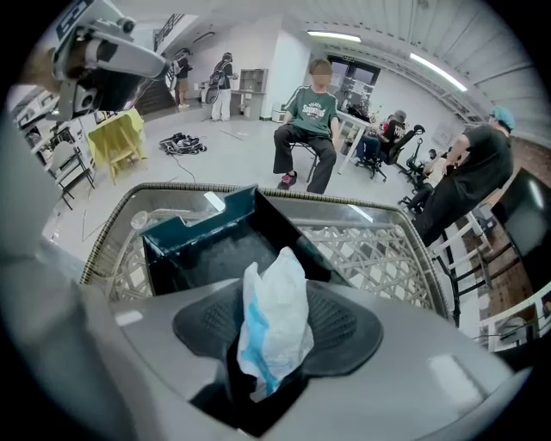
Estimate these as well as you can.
For the log: distance between the point at (334, 166) and the green shirt seen at (310, 129)?
Answer:
Measured point to point, the point at (334, 166) and the green shirt seen at (310, 129) are 1.01 m apart.
Quick one: depth of the point at (341, 194)?
Answer:
Seen from the camera, the point at (341, 194) lies at a depth of 1.45 m.
The green shirt seen at (310, 129) — depth?
Answer:
Relative to the camera, the green shirt seen at (310, 129) sits at a depth of 1.05 m.
From the camera, how far is the point at (260, 163)?
Answer:
The point at (260, 163) lies at roughly 1.52 m from the camera.
The point at (206, 109) is how far from the camera?
Answer:
The camera sees the point at (206, 109) at a depth of 2.55 m.
Give me the range from the camera to the point at (334, 166).
Answer:
From where the picture was taken, the point at (334, 166) is about 1.87 m away.
Please determine how far apart the point at (206, 109) and the point at (296, 108) are.
Answer:
Taking depth into account, the point at (206, 109) and the point at (296, 108) are 3.05 m apart.
